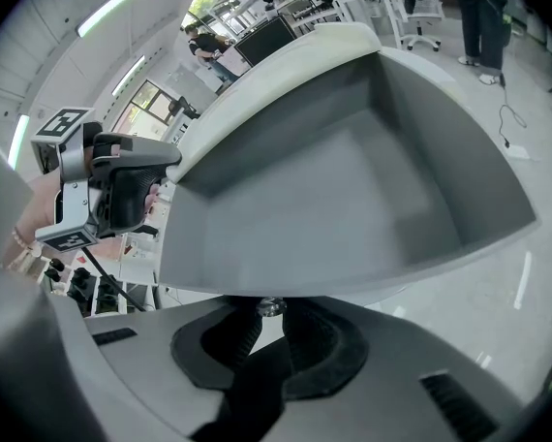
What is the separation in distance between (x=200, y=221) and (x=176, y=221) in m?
0.032

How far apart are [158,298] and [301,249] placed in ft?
9.522

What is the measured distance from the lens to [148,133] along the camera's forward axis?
3.277 meters

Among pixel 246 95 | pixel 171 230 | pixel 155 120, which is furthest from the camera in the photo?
pixel 155 120

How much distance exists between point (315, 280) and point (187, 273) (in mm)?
147

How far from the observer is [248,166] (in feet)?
0.532

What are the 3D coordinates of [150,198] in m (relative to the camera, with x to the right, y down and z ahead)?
(-0.160, -0.028, 0.151)

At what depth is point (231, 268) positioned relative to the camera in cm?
14.8

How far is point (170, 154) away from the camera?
0.477 feet

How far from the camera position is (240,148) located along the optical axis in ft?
0.467

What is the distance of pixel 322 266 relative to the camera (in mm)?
114

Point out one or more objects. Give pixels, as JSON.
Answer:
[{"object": "small metal knob", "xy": [268, 307]}]

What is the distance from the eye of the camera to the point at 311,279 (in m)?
0.114

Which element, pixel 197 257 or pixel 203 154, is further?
pixel 197 257

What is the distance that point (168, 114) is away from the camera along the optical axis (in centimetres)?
342.5

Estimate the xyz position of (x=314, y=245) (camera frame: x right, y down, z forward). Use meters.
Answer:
(0.032, 0.021, 0.121)

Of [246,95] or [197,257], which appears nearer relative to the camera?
[246,95]

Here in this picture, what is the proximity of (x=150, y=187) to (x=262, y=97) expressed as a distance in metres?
0.168
